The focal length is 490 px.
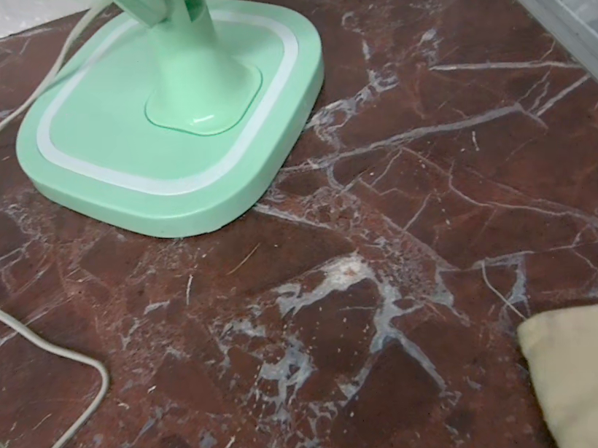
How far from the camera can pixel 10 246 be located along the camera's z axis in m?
0.295

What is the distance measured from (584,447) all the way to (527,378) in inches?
1.24

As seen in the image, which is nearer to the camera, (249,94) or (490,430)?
(490,430)

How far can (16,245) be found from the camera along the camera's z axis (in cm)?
29.4

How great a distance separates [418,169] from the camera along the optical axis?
0.293 metres

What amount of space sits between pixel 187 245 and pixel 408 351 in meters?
0.131

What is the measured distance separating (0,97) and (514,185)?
38.5cm

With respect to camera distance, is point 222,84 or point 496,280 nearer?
point 496,280

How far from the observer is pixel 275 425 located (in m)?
0.222

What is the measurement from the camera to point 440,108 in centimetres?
31.7

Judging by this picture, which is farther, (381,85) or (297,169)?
(381,85)

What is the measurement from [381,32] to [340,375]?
0.778 ft

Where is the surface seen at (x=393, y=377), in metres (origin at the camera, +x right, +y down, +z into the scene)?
(0.041, 0.065, 0.229)

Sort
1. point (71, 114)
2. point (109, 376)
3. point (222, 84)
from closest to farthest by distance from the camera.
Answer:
point (109, 376) → point (222, 84) → point (71, 114)

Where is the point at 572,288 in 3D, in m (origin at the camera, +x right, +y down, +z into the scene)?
(0.124, 0.028, 0.245)

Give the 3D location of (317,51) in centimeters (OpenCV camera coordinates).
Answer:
(1.0, -10.6, 32.8)

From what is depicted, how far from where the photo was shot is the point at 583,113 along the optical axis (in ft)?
0.990

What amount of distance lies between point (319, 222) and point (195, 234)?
0.072 meters

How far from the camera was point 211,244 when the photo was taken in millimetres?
279

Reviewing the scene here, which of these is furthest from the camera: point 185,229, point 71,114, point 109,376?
point 71,114

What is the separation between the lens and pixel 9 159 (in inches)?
13.38

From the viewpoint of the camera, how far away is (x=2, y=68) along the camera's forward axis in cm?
40.6

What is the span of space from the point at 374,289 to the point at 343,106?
0.411ft
